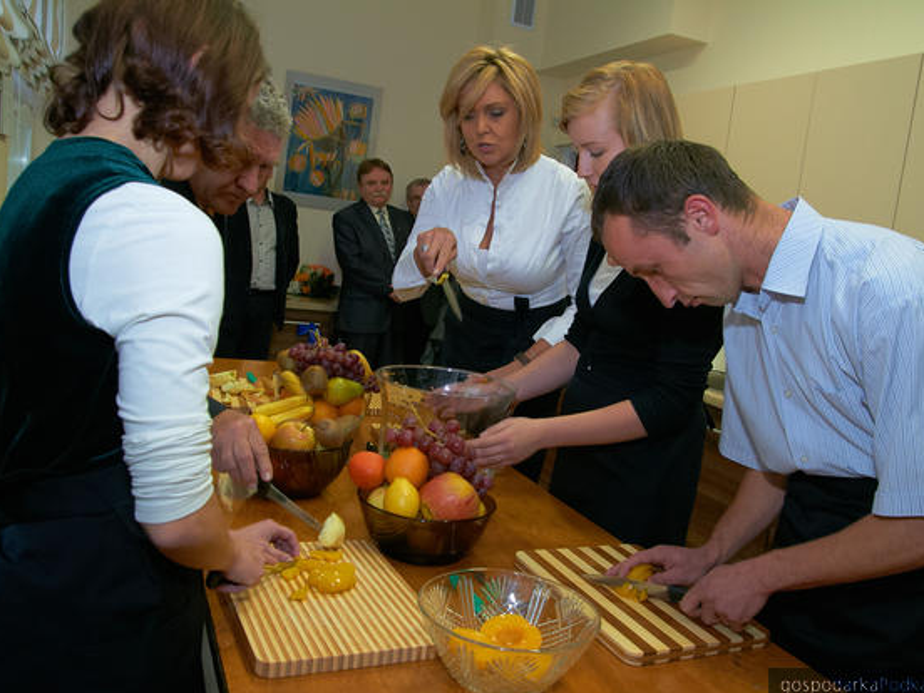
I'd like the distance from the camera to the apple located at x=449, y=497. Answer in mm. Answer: It's roughly 1634 millimeters from the lens.
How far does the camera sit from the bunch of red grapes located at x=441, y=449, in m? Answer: Its depth is about 1.714 meters.
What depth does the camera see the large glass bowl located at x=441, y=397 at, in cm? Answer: It's roughly 187.1 centimeters from the lens.
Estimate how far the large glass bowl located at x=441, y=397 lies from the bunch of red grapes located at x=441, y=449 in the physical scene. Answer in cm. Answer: Estimated: 17.6 centimeters.
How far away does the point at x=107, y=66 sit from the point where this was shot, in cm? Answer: Roughly 131.8 centimeters from the viewpoint.
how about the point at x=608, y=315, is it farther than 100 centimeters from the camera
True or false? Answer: true
